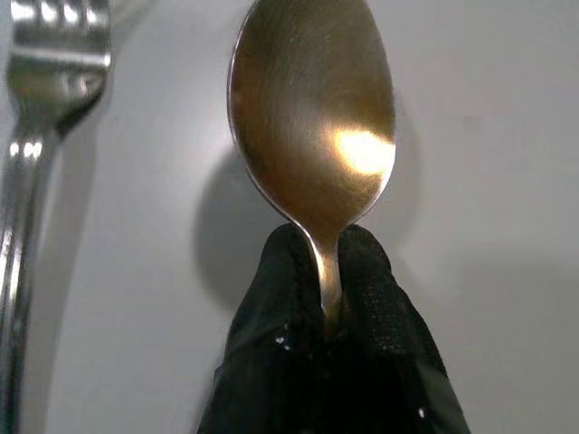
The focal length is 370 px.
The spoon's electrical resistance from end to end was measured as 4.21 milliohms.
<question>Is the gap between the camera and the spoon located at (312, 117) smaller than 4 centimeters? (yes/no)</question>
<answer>no</answer>
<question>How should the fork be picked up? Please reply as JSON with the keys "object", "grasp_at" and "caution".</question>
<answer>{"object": "fork", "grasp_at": "the handle", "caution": "keep clear of the tines and grip firmly, as the smooth surface may slip"}</answer>
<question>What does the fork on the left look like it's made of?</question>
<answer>Shiny metal, probably stainless steel</answer>
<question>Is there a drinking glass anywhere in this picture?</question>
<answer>No, there is no drinking glass in view.</answer>
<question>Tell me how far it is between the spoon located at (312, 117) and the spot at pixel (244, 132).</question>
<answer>1.8 centimeters</answer>
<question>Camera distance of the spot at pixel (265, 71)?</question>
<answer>9.3 centimeters</answer>
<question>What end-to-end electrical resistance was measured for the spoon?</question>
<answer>4.21 milliohms</answer>
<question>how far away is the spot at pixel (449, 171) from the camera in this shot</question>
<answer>11.5 centimeters</answer>
